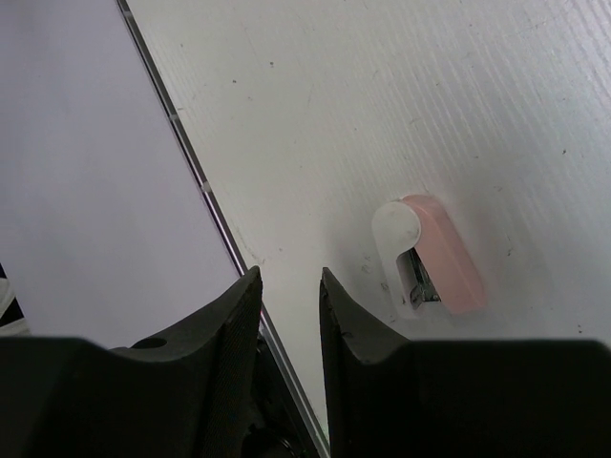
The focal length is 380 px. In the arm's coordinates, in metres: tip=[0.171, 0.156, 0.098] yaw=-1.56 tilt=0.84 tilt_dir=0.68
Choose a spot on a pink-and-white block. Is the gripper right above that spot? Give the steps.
Pink-and-white block: pixel (435, 257)
Spot straight below the gripper: (381, 230)
Error right in the image ≈ 0.039 m
Error up in the image ≈ -0.002 m
Image right, in the arm's axes = (cos(yaw), sin(yaw)) = (cos(-1.56), sin(-1.56)) = (0.011, -1.000)
Image up, in the arm's axes = (-sin(yaw), cos(yaw)) = (1.000, 0.011)
Move = error right * image right + error up * image up = 0.039 * (0.011, -1.000) + (-0.002) * (1.000, 0.011) = (-0.002, -0.039) m
New position = tip + move = (0.171, 0.156) + (-0.002, -0.039) = (0.169, 0.117) m
Distance to move = sqrt((-0.002)^2 + (-0.039)^2) = 0.039 m
Lined up (within 0.02 m)? 0.039 >= 0.02, so no
